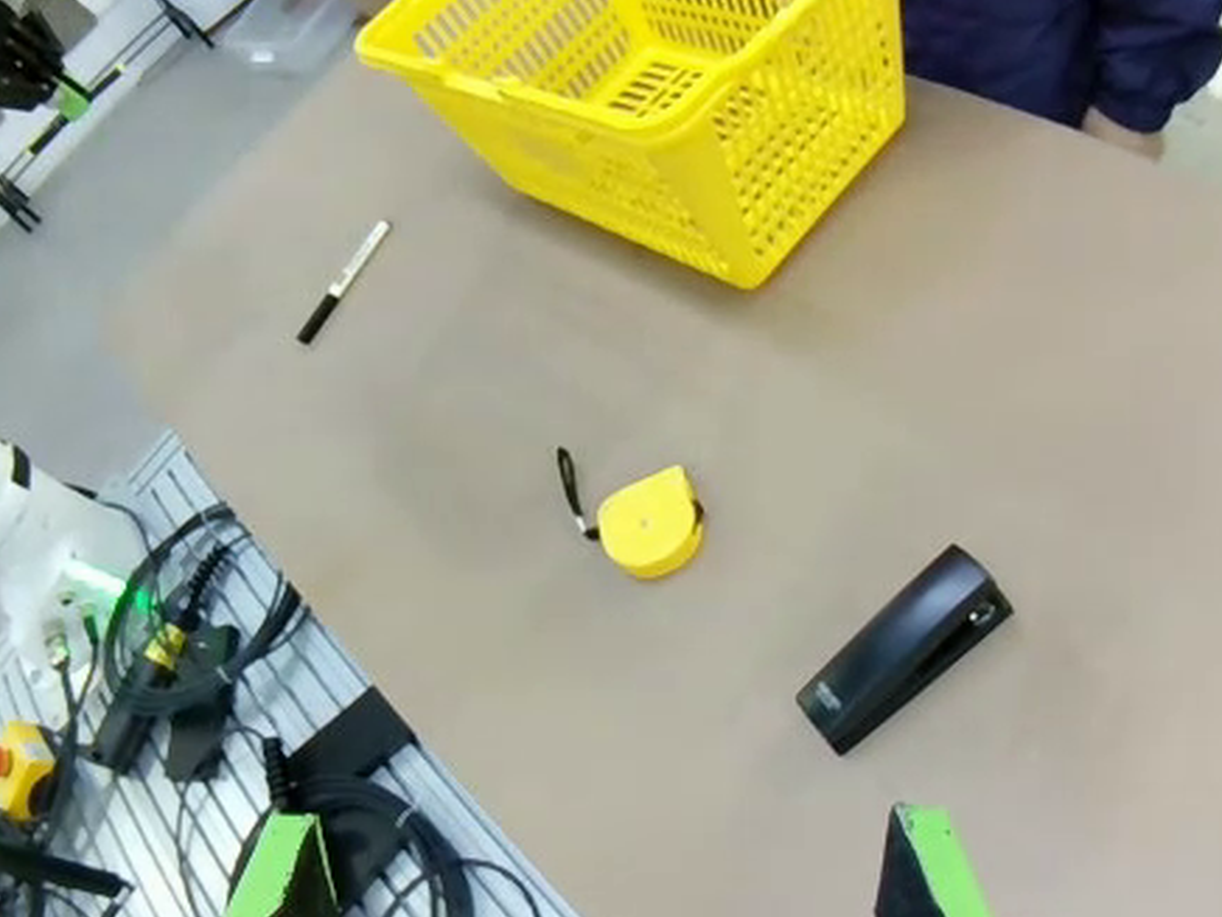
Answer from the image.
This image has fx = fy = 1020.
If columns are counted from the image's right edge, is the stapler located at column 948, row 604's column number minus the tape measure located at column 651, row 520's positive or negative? negative
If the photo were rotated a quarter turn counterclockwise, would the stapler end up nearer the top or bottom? top
